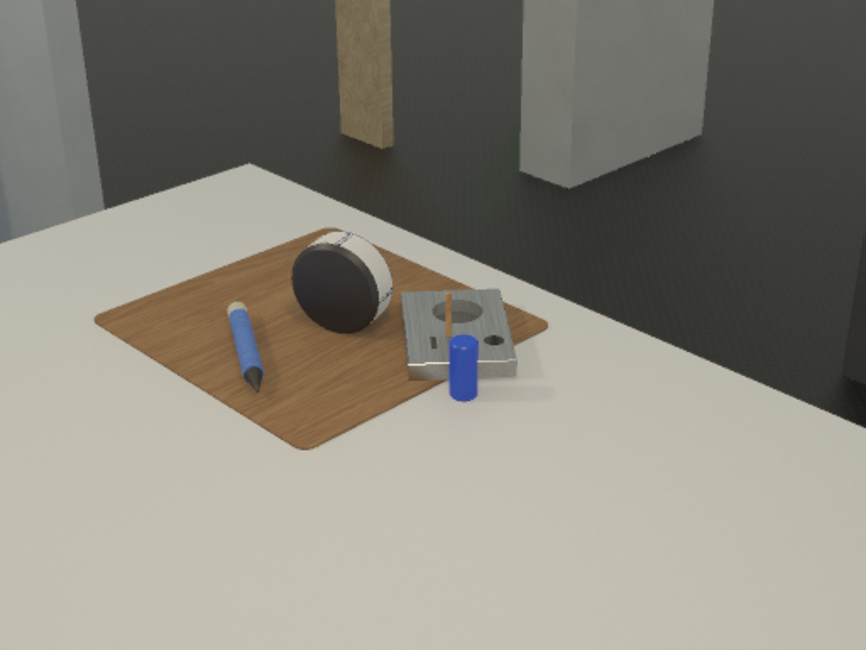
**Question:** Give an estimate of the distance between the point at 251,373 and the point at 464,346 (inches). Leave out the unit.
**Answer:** 6.9

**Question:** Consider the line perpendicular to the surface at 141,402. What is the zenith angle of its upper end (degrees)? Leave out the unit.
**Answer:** 0

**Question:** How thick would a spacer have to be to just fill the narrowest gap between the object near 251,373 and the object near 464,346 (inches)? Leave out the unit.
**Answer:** 5.9

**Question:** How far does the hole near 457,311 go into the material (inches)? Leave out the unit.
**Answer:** 0.5

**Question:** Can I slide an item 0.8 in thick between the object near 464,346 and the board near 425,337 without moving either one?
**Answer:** No

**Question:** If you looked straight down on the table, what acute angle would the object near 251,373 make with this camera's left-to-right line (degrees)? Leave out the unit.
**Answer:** 76

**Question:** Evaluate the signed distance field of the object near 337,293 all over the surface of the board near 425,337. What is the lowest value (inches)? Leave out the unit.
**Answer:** 0.6

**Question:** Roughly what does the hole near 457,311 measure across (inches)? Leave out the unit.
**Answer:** 1.7

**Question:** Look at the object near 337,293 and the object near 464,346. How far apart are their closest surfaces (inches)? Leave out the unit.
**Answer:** 3.8

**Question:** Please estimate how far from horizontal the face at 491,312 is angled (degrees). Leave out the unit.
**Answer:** 2

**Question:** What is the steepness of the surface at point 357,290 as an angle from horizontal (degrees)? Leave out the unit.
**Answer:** 90

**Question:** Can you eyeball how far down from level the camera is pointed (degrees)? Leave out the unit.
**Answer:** 28

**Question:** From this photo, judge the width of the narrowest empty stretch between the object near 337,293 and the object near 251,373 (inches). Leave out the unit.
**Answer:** 1.7

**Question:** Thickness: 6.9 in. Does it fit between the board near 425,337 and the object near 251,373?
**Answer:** No

